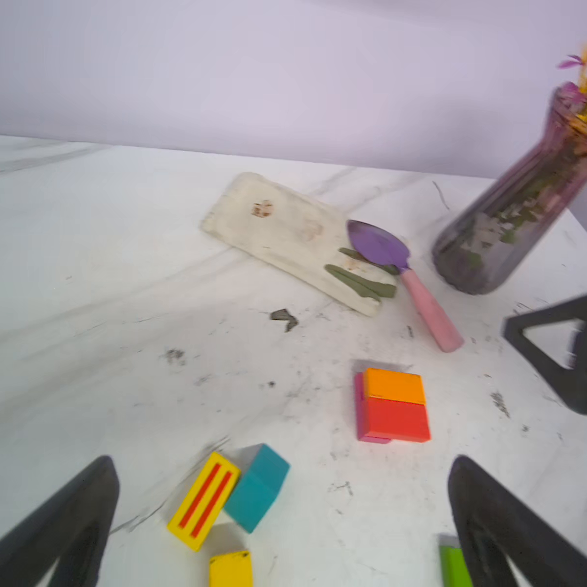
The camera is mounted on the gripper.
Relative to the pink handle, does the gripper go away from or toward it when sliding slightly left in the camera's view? away from
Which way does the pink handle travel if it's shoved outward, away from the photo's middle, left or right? right
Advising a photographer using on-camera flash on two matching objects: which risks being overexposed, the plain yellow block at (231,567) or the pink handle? the plain yellow block
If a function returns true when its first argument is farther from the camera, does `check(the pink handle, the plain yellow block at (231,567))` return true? yes
